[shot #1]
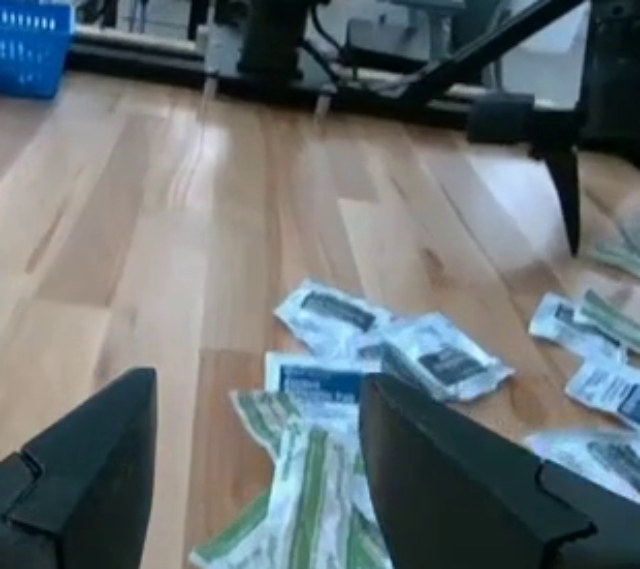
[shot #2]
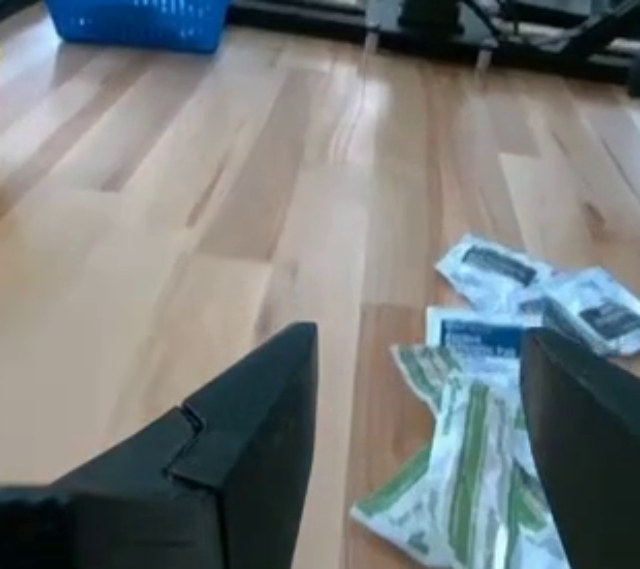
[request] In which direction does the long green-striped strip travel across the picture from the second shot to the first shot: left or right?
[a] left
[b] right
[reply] a
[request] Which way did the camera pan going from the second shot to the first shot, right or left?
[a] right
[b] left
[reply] a
